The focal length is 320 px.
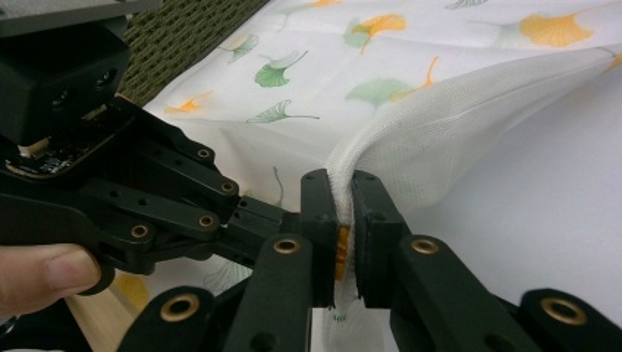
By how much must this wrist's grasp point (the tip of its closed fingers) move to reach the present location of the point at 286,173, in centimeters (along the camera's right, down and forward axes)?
(-2.5, -0.8, 11.0)

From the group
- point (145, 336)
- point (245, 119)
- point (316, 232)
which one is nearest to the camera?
point (145, 336)

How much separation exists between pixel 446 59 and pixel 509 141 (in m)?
0.098

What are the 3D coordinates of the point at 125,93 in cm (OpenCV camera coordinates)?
(-21.3, -9.5, 36.5)

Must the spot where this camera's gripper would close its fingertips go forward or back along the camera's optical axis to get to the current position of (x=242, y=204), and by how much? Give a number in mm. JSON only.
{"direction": "forward", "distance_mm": 32}

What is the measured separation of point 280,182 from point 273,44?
8.68 inches

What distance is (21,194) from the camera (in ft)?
0.337

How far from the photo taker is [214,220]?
12.1cm

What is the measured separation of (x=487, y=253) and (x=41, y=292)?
0.595ft

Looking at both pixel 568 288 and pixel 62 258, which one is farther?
pixel 568 288

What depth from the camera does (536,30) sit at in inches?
9.23

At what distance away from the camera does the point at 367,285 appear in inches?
2.99

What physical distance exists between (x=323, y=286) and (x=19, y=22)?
10.7 cm

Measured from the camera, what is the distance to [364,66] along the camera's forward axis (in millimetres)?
281

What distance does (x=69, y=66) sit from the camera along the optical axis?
0.100m

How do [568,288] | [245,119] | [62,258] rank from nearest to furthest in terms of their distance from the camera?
1. [62,258]
2. [568,288]
3. [245,119]

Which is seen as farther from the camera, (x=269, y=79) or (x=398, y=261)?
(x=269, y=79)

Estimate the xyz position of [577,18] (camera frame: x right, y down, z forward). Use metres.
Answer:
(0.191, -0.113, 0.227)

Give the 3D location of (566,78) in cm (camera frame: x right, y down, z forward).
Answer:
(12.9, -4.9, 15.9)

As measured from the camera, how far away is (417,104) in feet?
0.429

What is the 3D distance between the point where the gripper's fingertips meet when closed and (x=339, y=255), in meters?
0.030

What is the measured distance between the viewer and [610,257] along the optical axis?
13.3 cm

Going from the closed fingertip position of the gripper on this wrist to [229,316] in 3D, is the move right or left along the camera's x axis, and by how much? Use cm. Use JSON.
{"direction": "left", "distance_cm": 2.5}

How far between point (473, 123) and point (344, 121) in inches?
4.37

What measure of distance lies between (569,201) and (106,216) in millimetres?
200

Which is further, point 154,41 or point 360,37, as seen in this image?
point 154,41

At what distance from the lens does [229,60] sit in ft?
1.275
